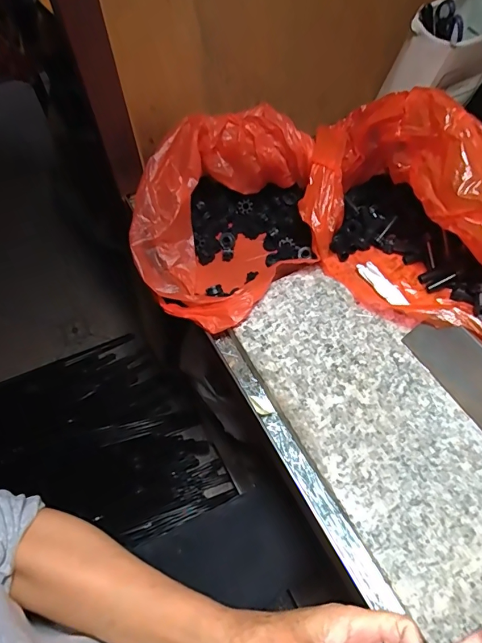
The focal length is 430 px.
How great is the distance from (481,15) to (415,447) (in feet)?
1.836

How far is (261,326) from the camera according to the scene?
43.8cm

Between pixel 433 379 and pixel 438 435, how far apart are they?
5.3 cm

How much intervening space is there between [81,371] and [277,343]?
0.972 m

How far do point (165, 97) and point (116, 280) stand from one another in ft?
3.255

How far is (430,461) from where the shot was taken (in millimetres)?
358

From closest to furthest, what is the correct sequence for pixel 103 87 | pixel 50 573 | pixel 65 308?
1. pixel 50 573
2. pixel 103 87
3. pixel 65 308

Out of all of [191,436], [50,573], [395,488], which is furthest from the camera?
[191,436]

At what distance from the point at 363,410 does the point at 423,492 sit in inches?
3.11

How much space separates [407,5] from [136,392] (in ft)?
3.277

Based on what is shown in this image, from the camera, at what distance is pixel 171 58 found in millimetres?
467

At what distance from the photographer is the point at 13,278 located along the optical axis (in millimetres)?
1432

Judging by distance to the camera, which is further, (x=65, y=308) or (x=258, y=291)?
(x=65, y=308)

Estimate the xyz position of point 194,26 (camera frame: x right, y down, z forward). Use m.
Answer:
(-0.050, -0.312, 0.455)

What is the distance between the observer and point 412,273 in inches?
18.51

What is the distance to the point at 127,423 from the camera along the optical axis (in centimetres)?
108.5

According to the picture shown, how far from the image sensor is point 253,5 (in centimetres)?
46.7

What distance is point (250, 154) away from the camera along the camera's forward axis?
18.25 inches

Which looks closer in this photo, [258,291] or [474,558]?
[474,558]

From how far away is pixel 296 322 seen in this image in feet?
1.446

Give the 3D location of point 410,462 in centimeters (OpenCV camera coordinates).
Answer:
(14.1, 11.7, 35.8)

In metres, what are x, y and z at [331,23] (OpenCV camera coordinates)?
(0.110, -0.360, 0.519)

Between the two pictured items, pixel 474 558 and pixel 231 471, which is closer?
pixel 474 558
